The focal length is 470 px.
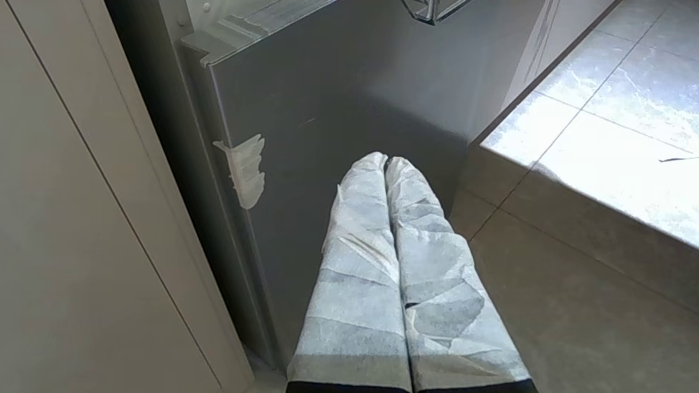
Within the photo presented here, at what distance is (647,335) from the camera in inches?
41.14

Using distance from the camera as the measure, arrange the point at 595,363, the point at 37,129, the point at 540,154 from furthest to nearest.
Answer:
1. the point at 540,154
2. the point at 595,363
3. the point at 37,129

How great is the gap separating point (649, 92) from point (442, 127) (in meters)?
1.185

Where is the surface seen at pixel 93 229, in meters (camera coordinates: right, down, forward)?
(-0.253, 0.033, 0.453)

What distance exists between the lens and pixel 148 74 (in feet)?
1.445

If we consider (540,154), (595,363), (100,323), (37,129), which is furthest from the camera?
(540,154)

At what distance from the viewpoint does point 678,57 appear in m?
1.777

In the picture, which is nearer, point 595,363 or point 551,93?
point 595,363

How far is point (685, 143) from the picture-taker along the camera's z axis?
4.808 feet

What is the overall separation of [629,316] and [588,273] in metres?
0.129

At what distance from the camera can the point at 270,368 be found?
93.6cm

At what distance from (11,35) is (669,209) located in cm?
148.2

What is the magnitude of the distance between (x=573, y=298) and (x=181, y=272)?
0.914 m

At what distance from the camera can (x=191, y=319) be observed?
662 mm

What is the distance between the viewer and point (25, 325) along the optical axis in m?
0.440

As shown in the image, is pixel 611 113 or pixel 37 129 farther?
pixel 611 113

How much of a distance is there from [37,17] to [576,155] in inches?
56.13

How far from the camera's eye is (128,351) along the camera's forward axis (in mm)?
583

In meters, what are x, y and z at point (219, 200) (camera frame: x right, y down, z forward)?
(-0.150, 0.004, 0.529)

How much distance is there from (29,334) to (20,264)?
0.089 metres

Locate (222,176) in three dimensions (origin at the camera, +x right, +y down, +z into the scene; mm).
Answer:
(-137, -21, 493)

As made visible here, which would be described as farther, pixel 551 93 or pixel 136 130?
pixel 551 93

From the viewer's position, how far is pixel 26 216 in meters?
0.390
